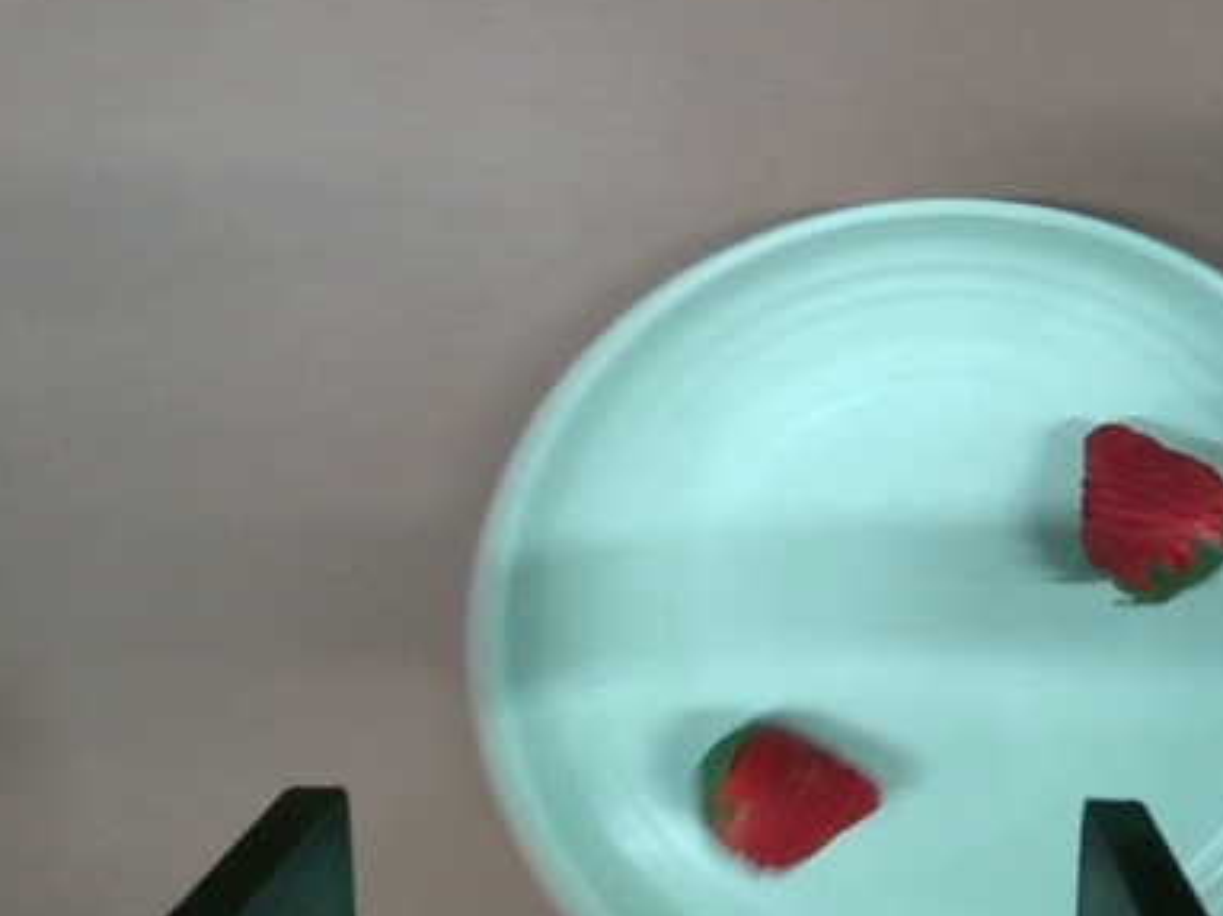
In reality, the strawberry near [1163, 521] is 34 mm wide.
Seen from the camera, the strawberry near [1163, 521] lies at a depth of 246 mm.
